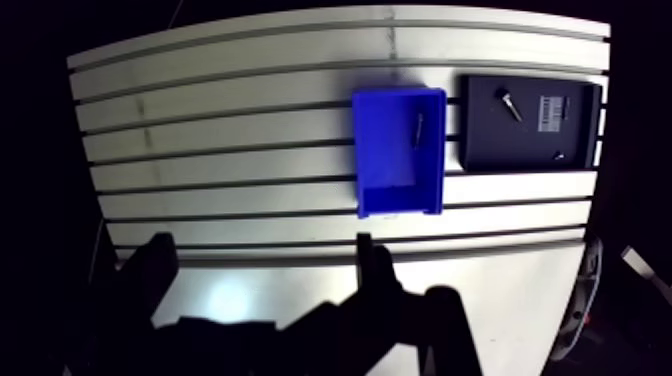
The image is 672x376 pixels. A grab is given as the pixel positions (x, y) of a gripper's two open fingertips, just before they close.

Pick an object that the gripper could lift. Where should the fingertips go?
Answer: [[413, 165], [456, 138]]

